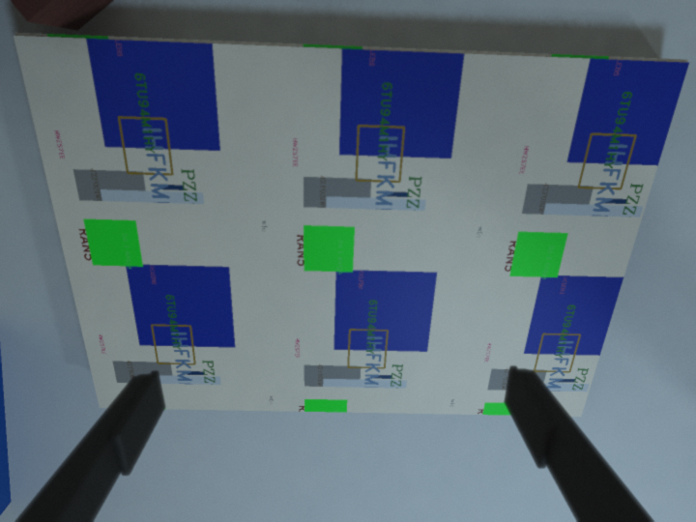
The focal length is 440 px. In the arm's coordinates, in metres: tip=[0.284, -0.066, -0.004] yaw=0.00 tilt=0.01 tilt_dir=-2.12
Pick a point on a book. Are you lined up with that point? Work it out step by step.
Book: pixel (344, 216)
Spot straight below the gripper: (338, 233)
Offset right in the picture ≈ 0.002 m
Offset up in the picture ≈ 0.008 m
Picture right, in the arm's axes = (cos(yaw), sin(yaw)) = (cos(0.00), sin(0.00)) = (1.000, 0.000)
Picture up, in the arm's axes = (-sin(yaw), cos(yaw)) = (0.000, 1.000)
Move = offset right · picture right + offset up · picture up = 0.002 · (1.000, 0.000) + 0.008 · (0.000, 1.000) = (0.002, 0.008) m
Target = tip + move = (0.284, -0.066) + (0.002, 0.008) = (0.286, -0.058) m
Distance to move = √(0.002² + 0.008²) = 0.008 m
Lined up (within 0.02 m)? 0.008 < 0.02, so yes
